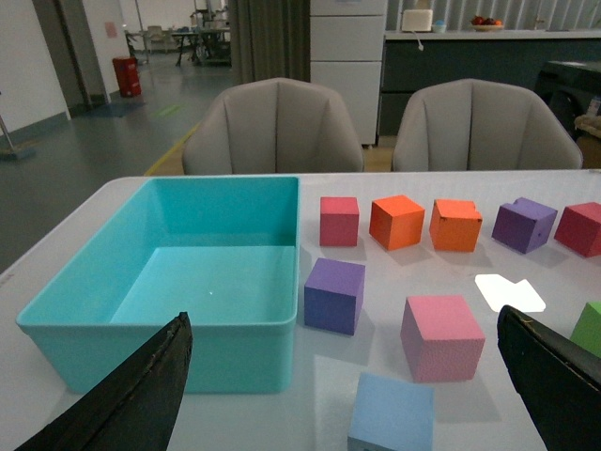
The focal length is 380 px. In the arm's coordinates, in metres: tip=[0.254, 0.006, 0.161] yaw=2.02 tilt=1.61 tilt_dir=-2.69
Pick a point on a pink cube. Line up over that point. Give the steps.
Pink cube: at (441, 336)
Going straight down, the gripper lands: below the picture
Error right in the picture ≈ 0.129 m
Error up in the picture ≈ 0.181 m
Picture right, in the arm's axes = (cos(yaw), sin(yaw)) = (cos(2.02), sin(2.02)) = (-0.434, 0.901)
Picture up, in the arm's axes = (-sin(yaw), cos(yaw)) = (-0.901, -0.434)
Move = error right × picture right + error up × picture up = 0.129 × (-0.434, 0.901) + 0.181 × (-0.901, -0.434) = (-0.219, 0.038) m
Target = tip + move = (0.254, 0.006) + (-0.219, 0.038) = (0.035, 0.044) m
Distance to move = √((-0.219)² + 0.038²) = 0.222 m
Lined up before moving (within 0.02 m)? 0.222 ≥ 0.02, so no
